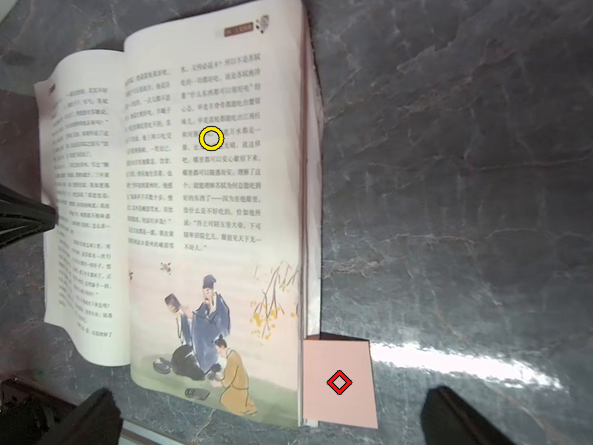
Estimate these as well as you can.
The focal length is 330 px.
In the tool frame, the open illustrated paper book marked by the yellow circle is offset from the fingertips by 4.4 cm to the left, 3.1 cm up and 18.3 cm forward.
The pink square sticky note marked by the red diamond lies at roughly 21.3 cm from the camera.
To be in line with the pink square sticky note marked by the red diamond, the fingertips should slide 4.6 cm to the right.
